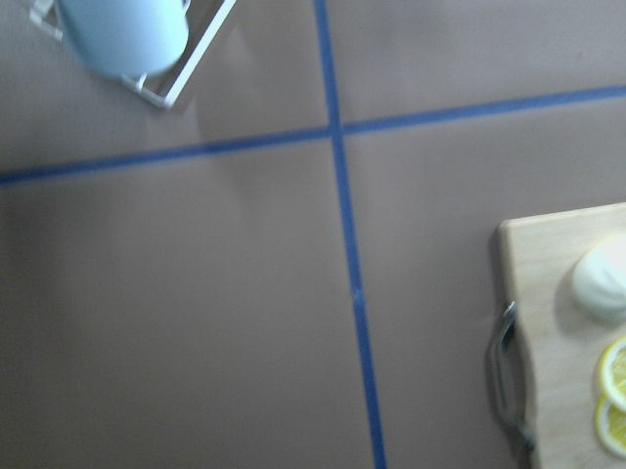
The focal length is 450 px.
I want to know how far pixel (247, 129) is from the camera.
I'd say 374 mm.
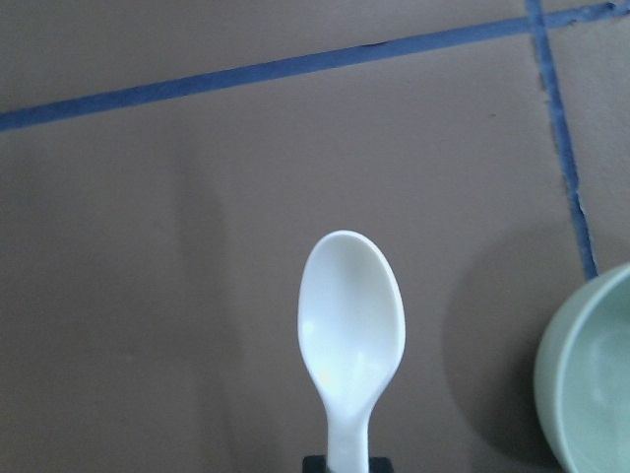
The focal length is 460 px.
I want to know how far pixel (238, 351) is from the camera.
I'd say 247 mm.
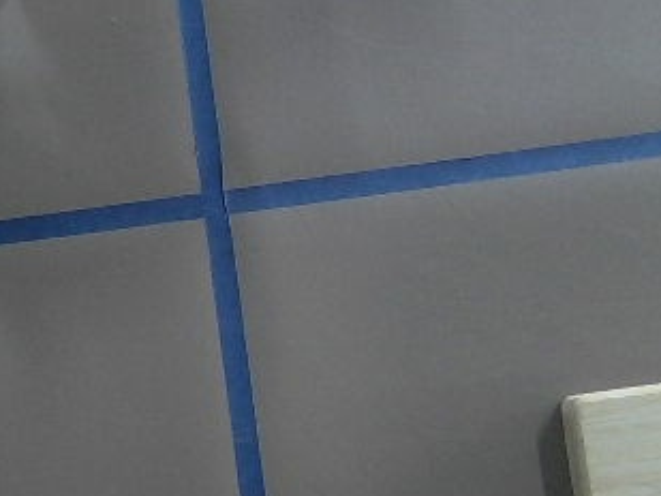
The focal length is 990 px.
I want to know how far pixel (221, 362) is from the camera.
I'd say 383 mm.
